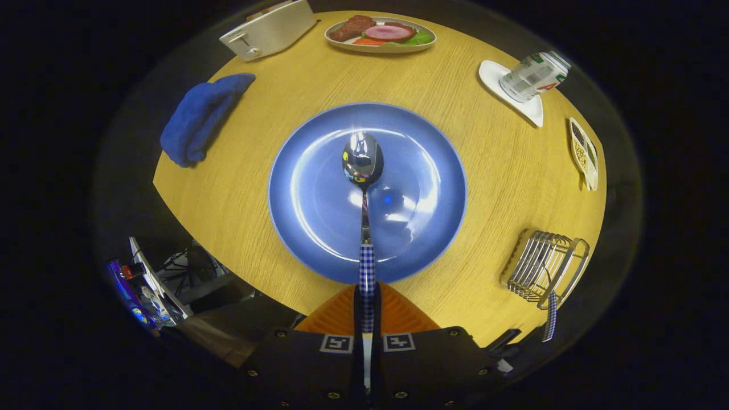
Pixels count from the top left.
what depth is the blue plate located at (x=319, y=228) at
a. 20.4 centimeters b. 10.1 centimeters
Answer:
a
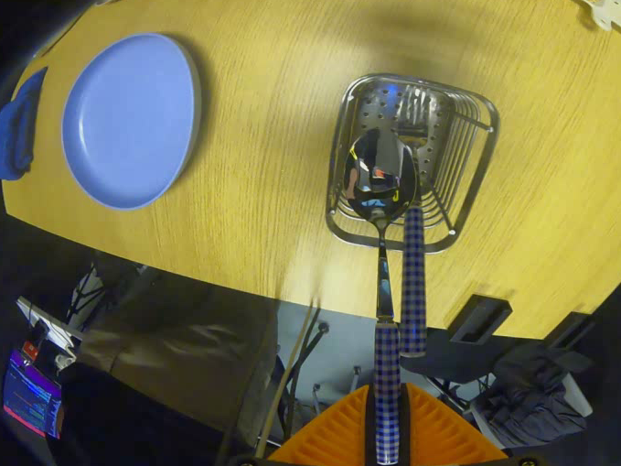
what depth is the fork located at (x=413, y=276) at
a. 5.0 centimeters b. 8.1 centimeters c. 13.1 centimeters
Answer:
c
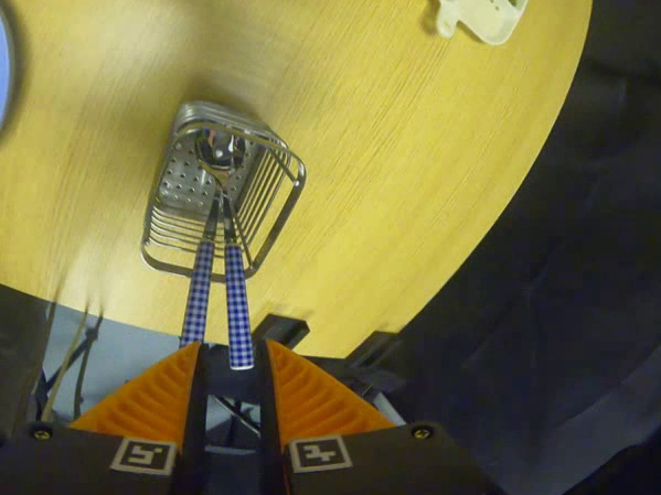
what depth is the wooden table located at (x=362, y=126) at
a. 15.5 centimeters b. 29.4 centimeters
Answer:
b
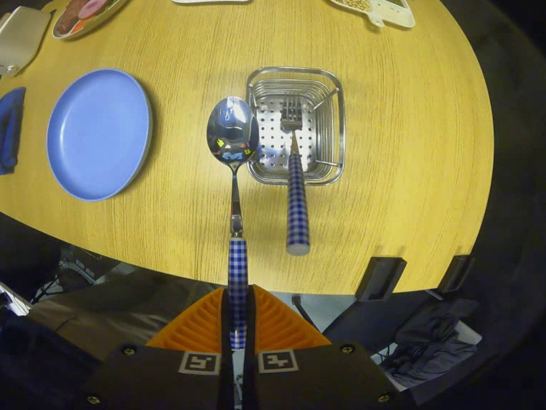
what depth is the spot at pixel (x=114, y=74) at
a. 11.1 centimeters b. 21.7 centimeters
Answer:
b
